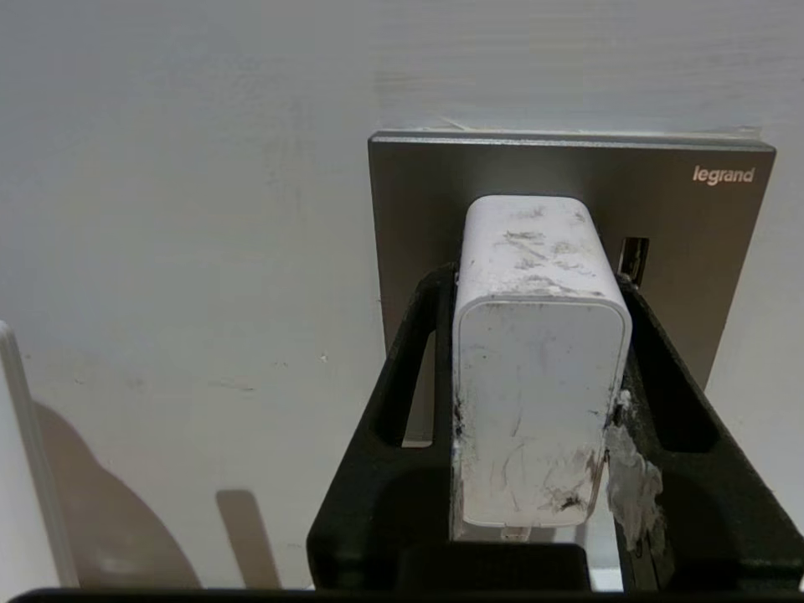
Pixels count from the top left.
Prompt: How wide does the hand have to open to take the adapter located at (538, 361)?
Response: Something like 3 cm.

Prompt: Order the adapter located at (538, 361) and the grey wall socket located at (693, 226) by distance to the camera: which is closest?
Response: The adapter.

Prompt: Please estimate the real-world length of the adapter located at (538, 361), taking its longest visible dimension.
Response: Maybe 7 cm.

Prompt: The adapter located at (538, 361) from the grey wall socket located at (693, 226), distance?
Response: Straight line: 6 cm.

